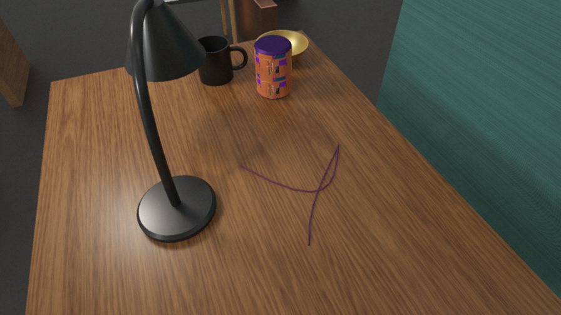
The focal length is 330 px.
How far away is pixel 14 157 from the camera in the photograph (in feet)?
5.584

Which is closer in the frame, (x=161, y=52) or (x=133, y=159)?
(x=161, y=52)

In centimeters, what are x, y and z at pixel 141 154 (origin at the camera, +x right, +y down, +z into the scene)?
(-25.0, -0.5, 58.7)

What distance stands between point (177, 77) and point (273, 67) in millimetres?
202

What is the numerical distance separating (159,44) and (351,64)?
197.4 cm

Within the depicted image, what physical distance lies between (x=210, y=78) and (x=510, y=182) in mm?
767

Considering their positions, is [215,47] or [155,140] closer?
[155,140]

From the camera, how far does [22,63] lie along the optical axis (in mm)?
2163

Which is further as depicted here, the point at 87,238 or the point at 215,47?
the point at 215,47

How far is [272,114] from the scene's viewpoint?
0.659 meters

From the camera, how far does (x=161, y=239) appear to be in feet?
1.506

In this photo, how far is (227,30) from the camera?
102.69 inches

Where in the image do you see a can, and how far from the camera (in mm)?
(273, 66), 629 mm

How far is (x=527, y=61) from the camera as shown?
0.693 metres

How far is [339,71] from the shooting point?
0.760 m

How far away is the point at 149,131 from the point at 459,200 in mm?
466

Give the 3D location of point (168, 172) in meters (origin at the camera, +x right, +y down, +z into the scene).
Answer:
(-0.152, 0.021, 0.444)

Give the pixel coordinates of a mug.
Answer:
[219,60]

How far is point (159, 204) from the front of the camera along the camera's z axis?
494 millimetres
